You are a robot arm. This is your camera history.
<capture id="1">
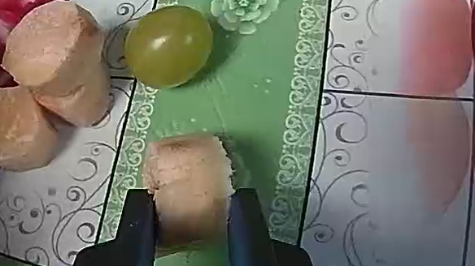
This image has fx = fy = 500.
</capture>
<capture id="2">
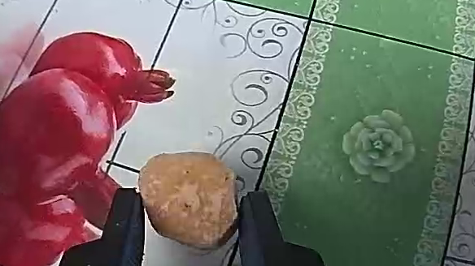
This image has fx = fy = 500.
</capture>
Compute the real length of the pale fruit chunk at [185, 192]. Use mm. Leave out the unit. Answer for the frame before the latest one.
27
